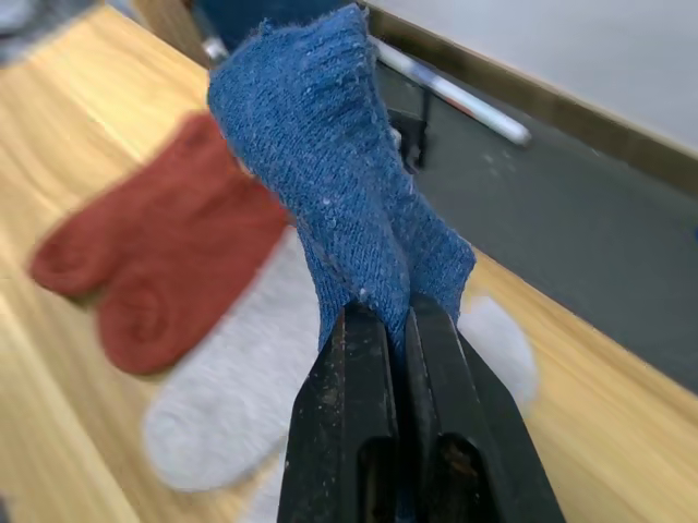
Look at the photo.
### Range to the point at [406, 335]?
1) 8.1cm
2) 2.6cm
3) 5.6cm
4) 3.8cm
1

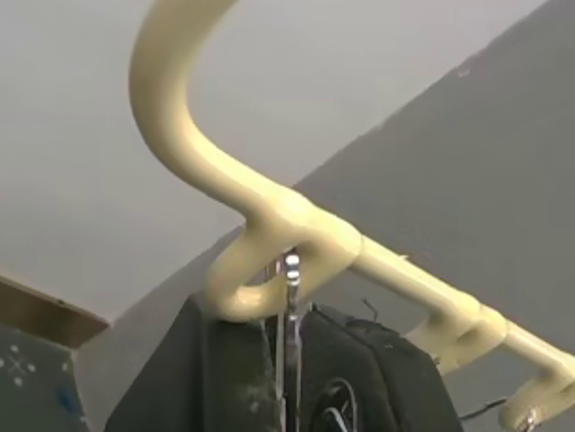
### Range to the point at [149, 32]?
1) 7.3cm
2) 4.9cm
1

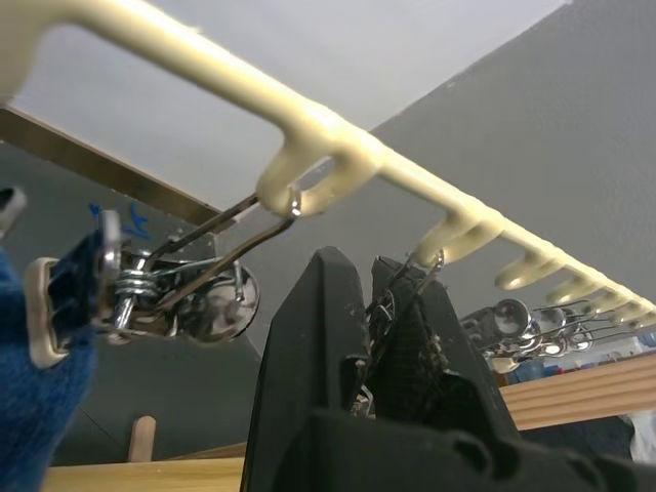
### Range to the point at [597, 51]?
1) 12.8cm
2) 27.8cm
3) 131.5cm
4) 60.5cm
4

